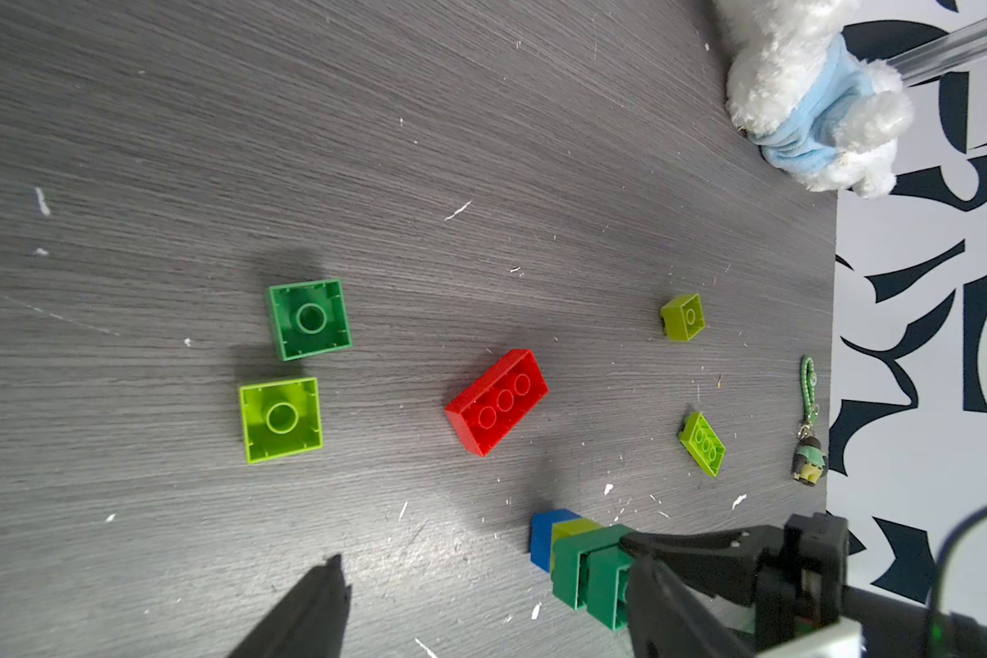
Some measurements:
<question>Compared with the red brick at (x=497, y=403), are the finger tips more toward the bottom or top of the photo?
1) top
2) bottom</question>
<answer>2</answer>
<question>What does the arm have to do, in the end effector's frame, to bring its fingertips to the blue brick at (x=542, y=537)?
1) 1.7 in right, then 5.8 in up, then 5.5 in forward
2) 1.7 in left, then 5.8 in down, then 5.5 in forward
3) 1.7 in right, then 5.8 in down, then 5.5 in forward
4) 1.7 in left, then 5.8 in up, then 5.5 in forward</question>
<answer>3</answer>
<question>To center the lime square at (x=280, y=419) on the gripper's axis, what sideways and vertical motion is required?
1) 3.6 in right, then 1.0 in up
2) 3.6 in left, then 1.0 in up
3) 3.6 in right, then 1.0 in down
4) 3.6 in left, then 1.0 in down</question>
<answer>4</answer>
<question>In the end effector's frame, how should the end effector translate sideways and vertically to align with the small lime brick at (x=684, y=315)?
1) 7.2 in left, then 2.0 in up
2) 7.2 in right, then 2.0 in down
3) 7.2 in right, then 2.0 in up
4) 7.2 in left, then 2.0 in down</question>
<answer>2</answer>
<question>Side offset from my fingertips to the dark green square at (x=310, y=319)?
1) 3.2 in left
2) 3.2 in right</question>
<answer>1</answer>
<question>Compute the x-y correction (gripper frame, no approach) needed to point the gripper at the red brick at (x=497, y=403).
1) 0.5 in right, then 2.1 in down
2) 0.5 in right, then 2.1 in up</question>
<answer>1</answer>
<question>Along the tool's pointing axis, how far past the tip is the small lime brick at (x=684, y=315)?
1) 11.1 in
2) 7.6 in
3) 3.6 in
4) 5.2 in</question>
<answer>1</answer>
